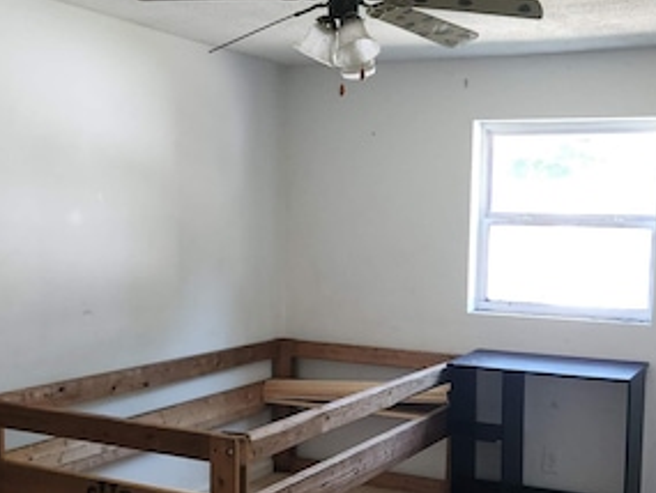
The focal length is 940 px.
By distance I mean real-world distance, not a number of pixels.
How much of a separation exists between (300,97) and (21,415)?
2687mm

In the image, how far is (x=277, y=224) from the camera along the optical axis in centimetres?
553

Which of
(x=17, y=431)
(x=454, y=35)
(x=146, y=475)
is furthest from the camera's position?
(x=146, y=475)

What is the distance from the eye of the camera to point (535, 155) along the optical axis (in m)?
4.93

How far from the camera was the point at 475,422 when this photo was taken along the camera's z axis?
15.0ft

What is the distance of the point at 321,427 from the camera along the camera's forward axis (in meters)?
3.51

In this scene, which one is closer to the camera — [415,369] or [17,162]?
[17,162]

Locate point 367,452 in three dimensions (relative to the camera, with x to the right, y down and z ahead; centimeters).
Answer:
(16, 87, 388)

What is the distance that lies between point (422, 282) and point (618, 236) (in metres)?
1.06

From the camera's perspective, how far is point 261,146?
5359mm

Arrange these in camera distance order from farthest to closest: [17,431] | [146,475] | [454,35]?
[146,475], [17,431], [454,35]

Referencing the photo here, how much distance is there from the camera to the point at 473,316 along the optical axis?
4.99 metres

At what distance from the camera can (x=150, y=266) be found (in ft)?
14.9

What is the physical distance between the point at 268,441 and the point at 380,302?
2.19 m

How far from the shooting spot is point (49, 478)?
11.1 feet

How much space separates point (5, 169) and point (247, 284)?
1725 millimetres

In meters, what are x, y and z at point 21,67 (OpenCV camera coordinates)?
(-1.21, -0.69, 3.89)

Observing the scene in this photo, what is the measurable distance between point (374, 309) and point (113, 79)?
1.88 m

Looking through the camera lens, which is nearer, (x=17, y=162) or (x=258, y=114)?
(x=17, y=162)

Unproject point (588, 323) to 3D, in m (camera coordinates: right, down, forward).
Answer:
(1.32, 0.39, 4.70)

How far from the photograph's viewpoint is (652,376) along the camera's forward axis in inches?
177

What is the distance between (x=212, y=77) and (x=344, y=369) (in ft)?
5.74

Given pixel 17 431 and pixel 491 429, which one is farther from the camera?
pixel 491 429
